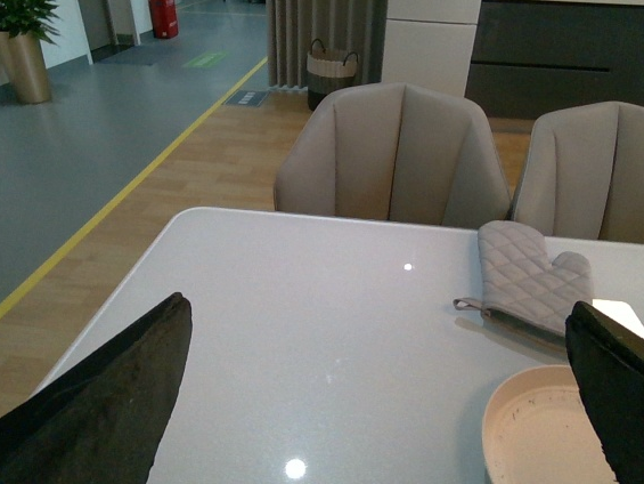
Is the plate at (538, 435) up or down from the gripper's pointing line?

down

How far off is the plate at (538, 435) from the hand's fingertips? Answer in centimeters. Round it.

44 centimetres

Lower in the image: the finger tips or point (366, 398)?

point (366, 398)

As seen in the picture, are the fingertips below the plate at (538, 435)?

no

